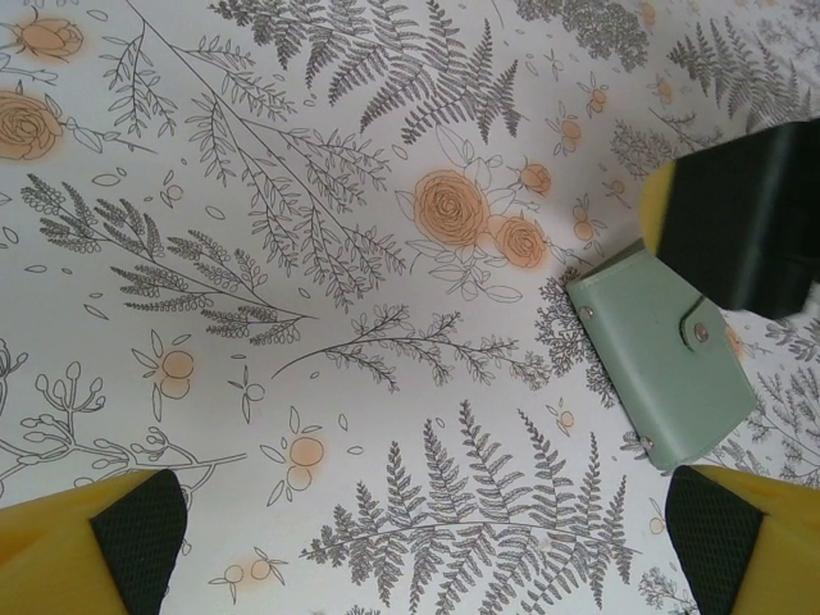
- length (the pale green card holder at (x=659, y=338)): 111 mm.
